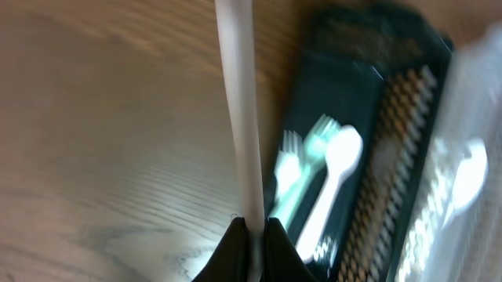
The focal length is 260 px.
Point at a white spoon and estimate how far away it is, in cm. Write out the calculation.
Pixel: (343, 149)
Opposite edges: (309, 260), (351, 126)
Span in the image = √((351 - 309)² + (260 - 126)²) = 140 px
Physical span ≈ 16.1 cm
Depth = focal length × physical span / span in the image = 260 × 16.1 / 140 = 29.9 cm
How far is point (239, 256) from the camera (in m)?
0.07
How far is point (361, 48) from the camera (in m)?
0.28
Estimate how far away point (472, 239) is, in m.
0.30
